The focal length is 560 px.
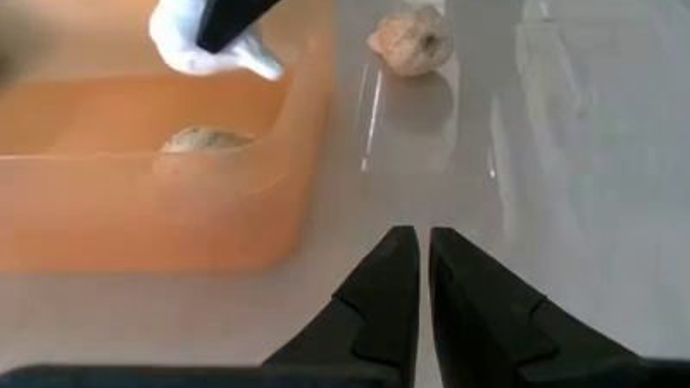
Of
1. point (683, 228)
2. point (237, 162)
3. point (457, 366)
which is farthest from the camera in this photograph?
point (683, 228)

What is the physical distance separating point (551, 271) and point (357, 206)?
8.7 cm

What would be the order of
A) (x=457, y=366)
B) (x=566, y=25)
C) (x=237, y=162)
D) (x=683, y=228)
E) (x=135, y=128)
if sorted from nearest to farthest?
(x=457, y=366) < (x=237, y=162) < (x=683, y=228) < (x=135, y=128) < (x=566, y=25)

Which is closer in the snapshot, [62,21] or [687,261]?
[687,261]

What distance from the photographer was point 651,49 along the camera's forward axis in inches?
12.59

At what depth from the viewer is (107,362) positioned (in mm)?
207

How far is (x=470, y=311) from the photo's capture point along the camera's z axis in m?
0.074

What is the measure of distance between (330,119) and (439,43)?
7.5 centimetres

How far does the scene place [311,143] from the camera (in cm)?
26.2

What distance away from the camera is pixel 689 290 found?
0.194 meters

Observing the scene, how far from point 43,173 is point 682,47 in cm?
33.7

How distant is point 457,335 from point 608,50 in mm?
302

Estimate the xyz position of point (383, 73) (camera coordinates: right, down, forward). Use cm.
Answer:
(2.4, -7.4, 33.7)

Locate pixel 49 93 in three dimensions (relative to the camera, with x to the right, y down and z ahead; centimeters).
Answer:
(-19.0, -6.5, 36.6)

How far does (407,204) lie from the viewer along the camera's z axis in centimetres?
24.8

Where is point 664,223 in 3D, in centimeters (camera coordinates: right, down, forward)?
(12.9, 1.2, 21.9)

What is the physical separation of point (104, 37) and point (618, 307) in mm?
332

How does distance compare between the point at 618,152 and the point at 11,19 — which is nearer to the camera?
the point at 618,152

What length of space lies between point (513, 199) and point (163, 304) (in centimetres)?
15.0

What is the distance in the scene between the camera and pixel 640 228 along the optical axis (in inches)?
8.58

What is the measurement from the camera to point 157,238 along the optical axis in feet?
0.722

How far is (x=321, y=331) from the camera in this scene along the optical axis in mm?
66

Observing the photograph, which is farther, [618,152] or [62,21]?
[62,21]
